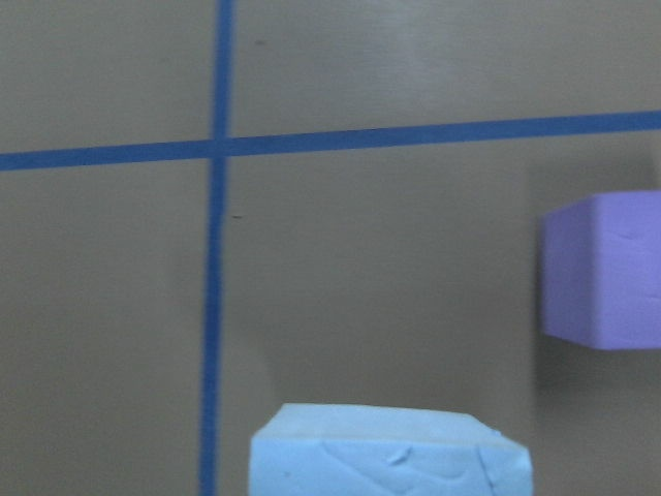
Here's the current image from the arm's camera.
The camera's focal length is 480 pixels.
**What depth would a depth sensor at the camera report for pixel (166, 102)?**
The depth is 10.4 inches.

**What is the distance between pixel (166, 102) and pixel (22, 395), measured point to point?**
Around 7.0 inches.

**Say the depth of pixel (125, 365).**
It's roughly 10.0 inches from the lens.

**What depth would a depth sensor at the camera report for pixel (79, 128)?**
About 10.5 inches.

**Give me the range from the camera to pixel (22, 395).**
Roughly 10.1 inches.

